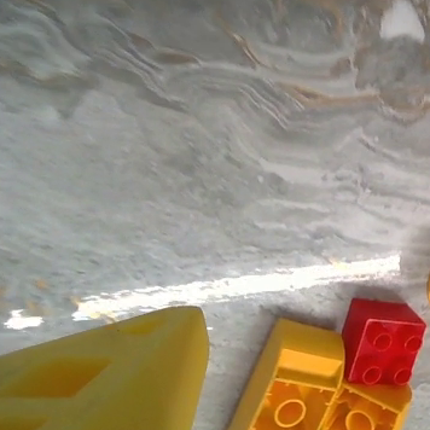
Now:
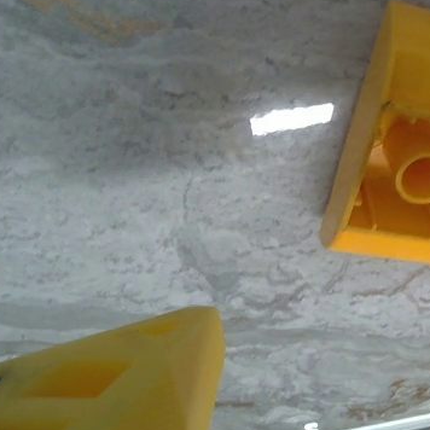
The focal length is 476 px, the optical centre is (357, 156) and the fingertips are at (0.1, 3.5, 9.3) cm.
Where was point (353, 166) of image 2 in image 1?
[252, 407]
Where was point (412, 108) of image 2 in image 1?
[287, 378]
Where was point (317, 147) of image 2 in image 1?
[226, 390]
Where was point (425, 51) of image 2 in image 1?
[295, 350]
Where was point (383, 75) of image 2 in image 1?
[275, 362]
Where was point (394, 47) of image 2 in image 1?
[279, 345]
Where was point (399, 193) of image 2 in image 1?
[275, 422]
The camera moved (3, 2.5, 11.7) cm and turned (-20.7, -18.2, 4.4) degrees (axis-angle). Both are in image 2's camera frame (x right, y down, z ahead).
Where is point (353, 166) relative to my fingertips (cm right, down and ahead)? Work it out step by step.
Match in image 1: (252, 407)
Lens distortion: small
Corrected for the turn = (252, 407) rotated by (20.7, 18.2, -4.4) degrees = (420, 213)
Shift in x = 420 - 353 = 67 px
Pixels from centre = 420 - 357 = 63 px
Depth = (focal length * move right - pixels from centre * move ahead) / shift = (476 * 3 - 63 * 11.7) / 67 = (1428 - 737.1) / 67 = 690.9 / 67 = 10.3 cm
Right of the camera = (x - centre x) * depth / focal length = (353 - 357) * 10.3 / 476 = -0.1 cm
Down from the camera = (y - centre y) * depth / focal length = (166 - 156) * 10.3 / 476 = 0.2 cm
Offset = (right, down, depth) - fingertips = (-0.1, 0.2, 10.3) - (0.1, 3.5, 9.3) = (-0.2, -3.3, 1.0) cm
Is that point where the fingertips would close? no
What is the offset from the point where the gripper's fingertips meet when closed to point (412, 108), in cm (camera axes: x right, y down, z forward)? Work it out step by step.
Match in image 1: (287, 378)
Lens distortion: small
Corrected for the turn = (287, 378) rotated by (20.7, 18.2, -4.4) degrees = (450, 190)
Shift in y = 190 - 108 = 82 px
Pixels from centre = 190 - 156 = 34 px
Depth = (focal length * move down - pixels from centre * move ahead) / shift = (476 * 2.5 - 34 * 11.7) / 82 = (1190 - 397.8) / 82 = 792.2 / 82 = 9.7 cm
Right of the camera = (x - centre x) * depth / focal length = (412 - 357) * 9.7 / 476 = 1.1 cm
Down from the camera = (y - centre y) * depth / focal length = (108 - 156) * 9.7 / 476 = -1.0 cm
Offset = (right, down, depth) - fingertips = (1.1, -1.0, 9.7) - (0.1, 3.5, 9.3) = (1.0, -4.5, 0.4) cm
Is that point where the fingertips would close? no
